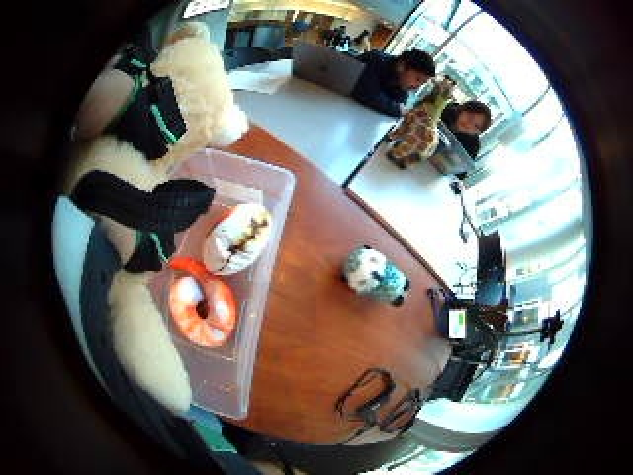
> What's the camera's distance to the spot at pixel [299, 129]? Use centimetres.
42.3 centimetres.
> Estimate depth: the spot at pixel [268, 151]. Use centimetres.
36.7 centimetres.
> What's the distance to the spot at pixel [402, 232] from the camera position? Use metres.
0.385 metres.
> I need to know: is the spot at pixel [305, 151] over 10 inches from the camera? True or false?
True.
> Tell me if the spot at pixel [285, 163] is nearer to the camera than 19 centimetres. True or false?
False.
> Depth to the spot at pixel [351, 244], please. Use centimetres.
34.9 centimetres.
